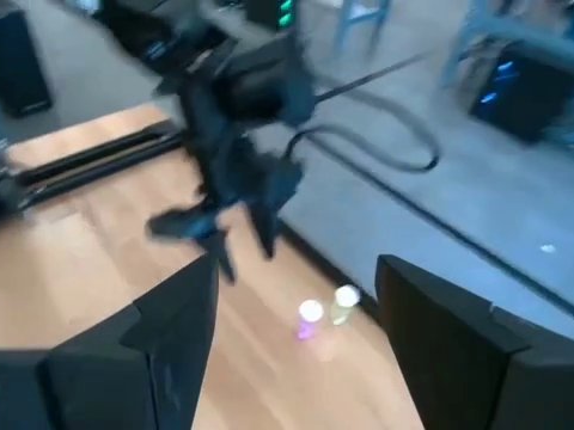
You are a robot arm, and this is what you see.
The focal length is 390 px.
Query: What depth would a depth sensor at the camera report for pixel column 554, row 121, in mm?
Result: The depth is 2525 millimetres.
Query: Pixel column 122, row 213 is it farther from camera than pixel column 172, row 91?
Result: yes
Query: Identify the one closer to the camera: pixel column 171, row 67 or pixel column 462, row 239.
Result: Pixel column 171, row 67 is the nearer one.
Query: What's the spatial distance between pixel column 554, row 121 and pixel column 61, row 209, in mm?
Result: I get 2847 millimetres.
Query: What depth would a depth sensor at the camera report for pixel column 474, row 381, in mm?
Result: It's roughly 68 millimetres from the lens.
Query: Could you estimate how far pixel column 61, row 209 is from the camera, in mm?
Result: It's about 631 millimetres away.
